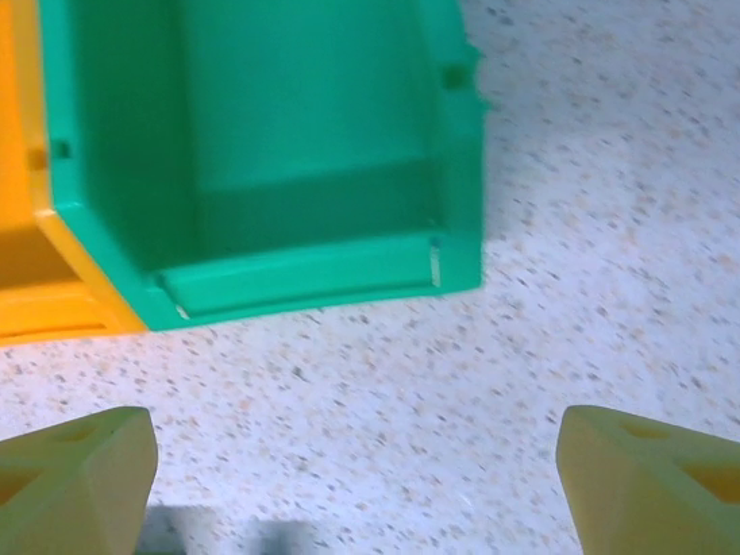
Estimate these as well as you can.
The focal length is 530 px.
end effector lateral offset to the orange bin at pixel (4, 277):
Left by 15.9cm
range to the green bin at pixel (266, 108) from gripper tips:
16.1cm
fingers to the orange bin at pixel (4, 277) forward along the gripper's axis:
13.8cm
